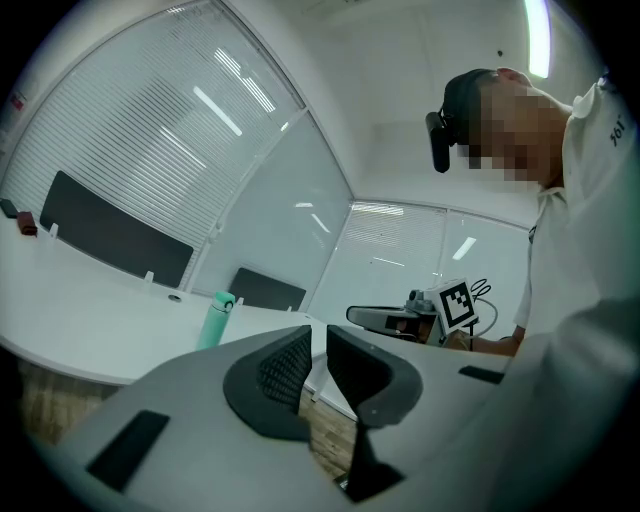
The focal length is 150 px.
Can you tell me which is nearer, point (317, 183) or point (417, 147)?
point (317, 183)

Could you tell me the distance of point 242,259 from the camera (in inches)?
37.59

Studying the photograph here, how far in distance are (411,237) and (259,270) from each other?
1.52 meters

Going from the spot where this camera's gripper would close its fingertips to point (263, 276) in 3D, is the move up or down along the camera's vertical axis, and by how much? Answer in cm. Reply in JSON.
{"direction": "down", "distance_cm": 11.8}

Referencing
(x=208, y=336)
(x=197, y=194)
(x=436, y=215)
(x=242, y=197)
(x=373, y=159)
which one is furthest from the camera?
(x=373, y=159)

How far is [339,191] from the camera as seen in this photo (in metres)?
1.70

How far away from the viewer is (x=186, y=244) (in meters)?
0.62

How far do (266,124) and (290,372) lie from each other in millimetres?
1259

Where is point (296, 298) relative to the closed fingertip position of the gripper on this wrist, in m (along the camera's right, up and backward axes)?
(-0.235, -0.391, -1.333)

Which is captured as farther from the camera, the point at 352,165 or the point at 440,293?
the point at 352,165

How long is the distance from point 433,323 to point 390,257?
147.8 cm

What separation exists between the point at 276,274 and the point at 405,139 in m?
2.84

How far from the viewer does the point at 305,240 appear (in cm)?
141.6

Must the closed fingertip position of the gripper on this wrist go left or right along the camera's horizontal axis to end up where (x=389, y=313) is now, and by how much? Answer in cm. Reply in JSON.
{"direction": "right", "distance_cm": 8.5}

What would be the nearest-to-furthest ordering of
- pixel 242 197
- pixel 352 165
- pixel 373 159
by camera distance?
pixel 242 197 < pixel 352 165 < pixel 373 159

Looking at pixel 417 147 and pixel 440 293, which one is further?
pixel 417 147

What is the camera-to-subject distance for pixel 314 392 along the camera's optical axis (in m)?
1.24

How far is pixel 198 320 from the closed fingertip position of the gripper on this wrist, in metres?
0.71

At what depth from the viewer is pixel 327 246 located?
5.734 ft

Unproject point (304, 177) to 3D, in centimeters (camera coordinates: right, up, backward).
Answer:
(-13.0, 65.8, -122.2)

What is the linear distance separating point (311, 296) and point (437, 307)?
1.62 metres

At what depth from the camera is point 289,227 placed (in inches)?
48.31

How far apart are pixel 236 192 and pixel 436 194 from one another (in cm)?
205.1

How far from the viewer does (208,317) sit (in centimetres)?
34.5

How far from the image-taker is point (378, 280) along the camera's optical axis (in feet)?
4.87

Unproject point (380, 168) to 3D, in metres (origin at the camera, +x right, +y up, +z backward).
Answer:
(0.904, 1.266, -1.985)

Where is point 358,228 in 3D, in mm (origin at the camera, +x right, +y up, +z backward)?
(478, 308, -1809)
